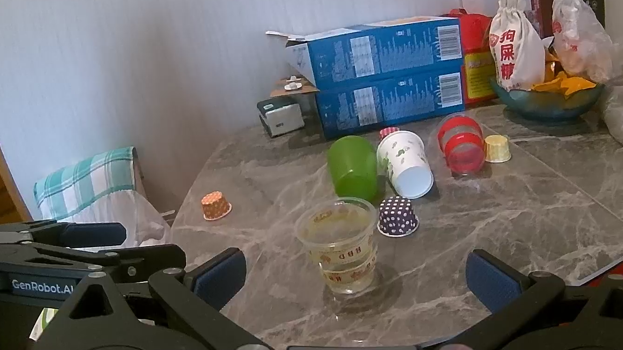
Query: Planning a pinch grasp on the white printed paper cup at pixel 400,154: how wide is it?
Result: 5.7 centimeters
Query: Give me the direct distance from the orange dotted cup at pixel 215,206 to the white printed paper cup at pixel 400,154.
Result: 28.9 centimeters
